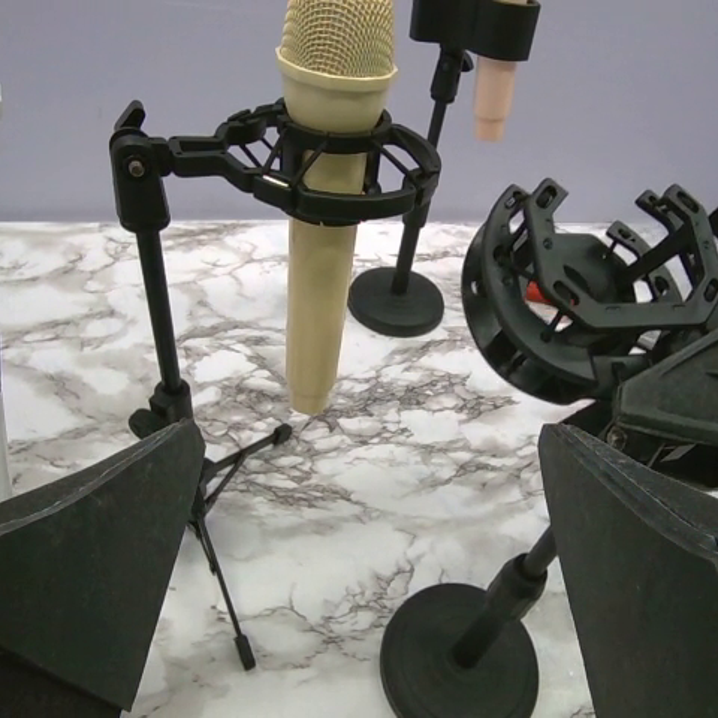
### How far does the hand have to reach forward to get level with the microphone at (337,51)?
15.4 centimeters

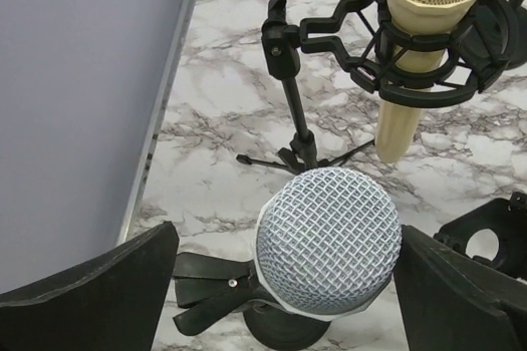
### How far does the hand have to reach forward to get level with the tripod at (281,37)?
12.4 centimeters

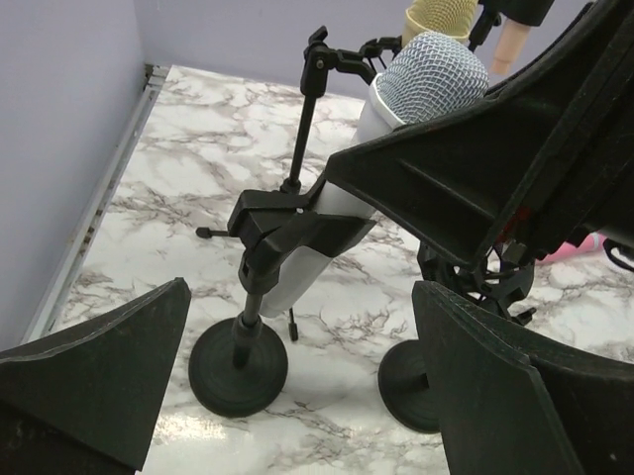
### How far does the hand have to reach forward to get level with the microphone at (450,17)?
21.1 centimeters

